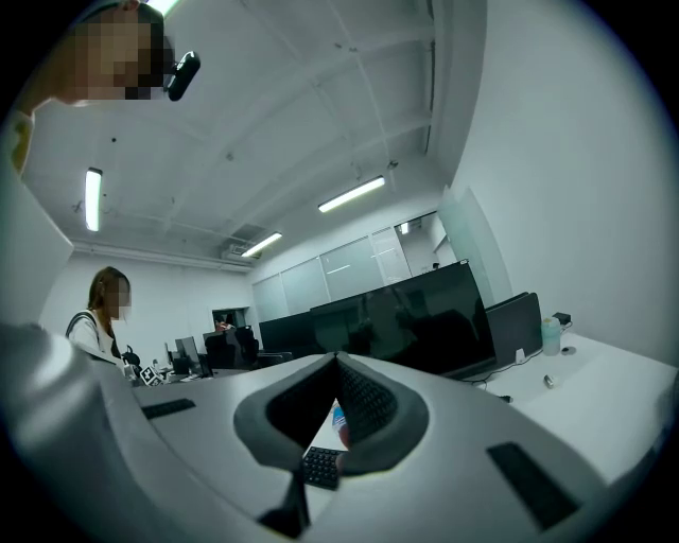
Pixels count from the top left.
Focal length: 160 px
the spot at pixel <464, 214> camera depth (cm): 185.5
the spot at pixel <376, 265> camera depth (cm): 294.0
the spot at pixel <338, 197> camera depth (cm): 244.7
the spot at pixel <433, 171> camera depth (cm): 255.8
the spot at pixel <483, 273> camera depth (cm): 175.5
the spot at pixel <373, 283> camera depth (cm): 292.6
